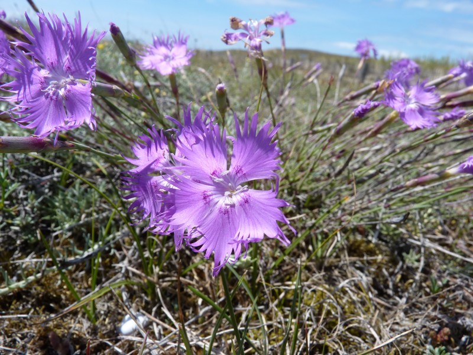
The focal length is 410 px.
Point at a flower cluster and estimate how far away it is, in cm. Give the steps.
Location: (207, 186)
Edge pixels: (127, 160), (287, 205)
Apparent span = √((287 − 127)² + (205 − 160)²) = 166 px
Real span ≈ 4.2 cm
Distance from the camera = focal length × real span ÷ apparent span = 410 × 4.2 ÷ 166 = 10.4 cm
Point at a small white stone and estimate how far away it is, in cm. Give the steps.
Location: (132, 323)
Edge pixels: (118, 331), (145, 316)
Apparent span = √((145 − 118)² + (331 − 316)²) = 31 px
Real span ≈ 1.0 cm
Distance from the camera = focal length × real span ÷ apparent span = 410 × 1.0 ÷ 31 = 13.2 cm
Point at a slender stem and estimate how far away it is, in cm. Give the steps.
Location: (231, 308)
Edge pixels: (222, 270), (240, 347)
Apparent span = √((240 − 222)² + (347 − 270)²) = 79 px
Real span ≈ 2.1 cm
Distance from the camera = focal length × real span ÷ apparent span = 410 × 2.1 ÷ 79 = 10.9 cm
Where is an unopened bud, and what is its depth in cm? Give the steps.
Location: (123, 44)
Edge pixels: (110, 22), (135, 65)
Apparent span = √((135 − 110)² + (65 − 22)²) = 50 px
Real span ≈ 1.6 cm
Distance from the camera = focal length × real span ÷ apparent span = 410 × 1.6 ÷ 50 = 13.1 cm
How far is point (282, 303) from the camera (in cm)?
15.3
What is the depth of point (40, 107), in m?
0.113
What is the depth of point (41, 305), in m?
0.152
